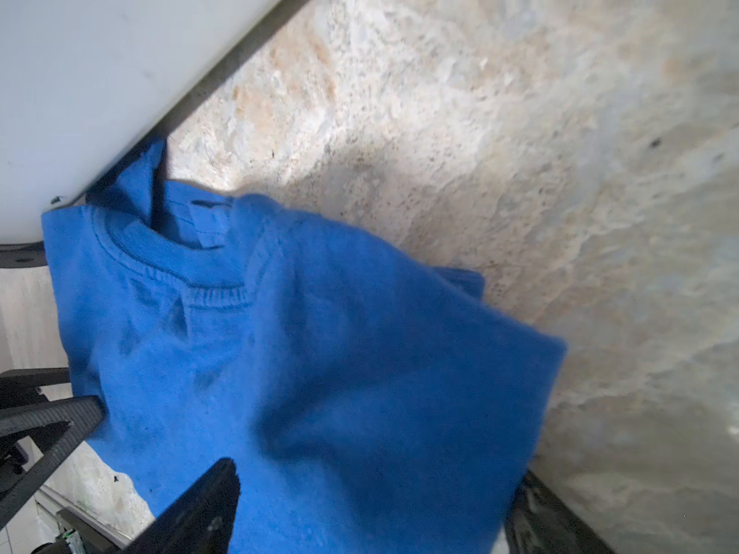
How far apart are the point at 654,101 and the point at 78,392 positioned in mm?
313

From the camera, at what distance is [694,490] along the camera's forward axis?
7.2 centimetres

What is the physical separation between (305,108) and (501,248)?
0.291 ft

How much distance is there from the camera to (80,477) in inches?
14.12

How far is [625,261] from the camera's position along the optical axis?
0.077 m

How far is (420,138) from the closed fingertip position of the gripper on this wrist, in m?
0.100

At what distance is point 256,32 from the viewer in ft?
0.437

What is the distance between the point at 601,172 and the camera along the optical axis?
78 millimetres

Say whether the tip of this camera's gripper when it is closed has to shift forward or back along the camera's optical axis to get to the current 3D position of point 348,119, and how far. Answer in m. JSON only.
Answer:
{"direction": "forward", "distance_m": 0.024}

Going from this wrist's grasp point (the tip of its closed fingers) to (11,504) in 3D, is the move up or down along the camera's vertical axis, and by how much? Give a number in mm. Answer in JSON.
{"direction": "down", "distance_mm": 69}

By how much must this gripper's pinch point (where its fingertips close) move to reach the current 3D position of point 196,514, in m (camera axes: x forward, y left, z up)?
(-0.024, 0.036, 0.006)

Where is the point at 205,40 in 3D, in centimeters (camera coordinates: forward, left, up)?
(10.8, 5.5, 7.4)

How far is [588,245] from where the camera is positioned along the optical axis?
0.080 metres

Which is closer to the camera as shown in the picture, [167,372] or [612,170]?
[612,170]

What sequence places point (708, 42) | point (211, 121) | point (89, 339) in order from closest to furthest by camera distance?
point (708, 42)
point (211, 121)
point (89, 339)

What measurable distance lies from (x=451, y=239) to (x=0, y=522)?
28.7 cm

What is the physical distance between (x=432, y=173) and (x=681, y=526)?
10.6cm

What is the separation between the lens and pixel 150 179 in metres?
0.168

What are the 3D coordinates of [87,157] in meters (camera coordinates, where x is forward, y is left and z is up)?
(0.143, 0.130, 0.051)

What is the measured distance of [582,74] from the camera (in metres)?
0.079

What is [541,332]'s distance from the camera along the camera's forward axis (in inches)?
3.42

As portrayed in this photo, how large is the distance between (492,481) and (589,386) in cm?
3.6

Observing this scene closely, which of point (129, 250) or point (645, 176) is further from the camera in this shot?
point (129, 250)

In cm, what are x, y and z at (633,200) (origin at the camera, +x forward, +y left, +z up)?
(7.6, -6.1, 1.6)

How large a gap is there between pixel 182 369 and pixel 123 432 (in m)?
0.078

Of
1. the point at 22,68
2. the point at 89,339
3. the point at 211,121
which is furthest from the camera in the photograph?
the point at 89,339

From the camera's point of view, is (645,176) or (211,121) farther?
(211,121)
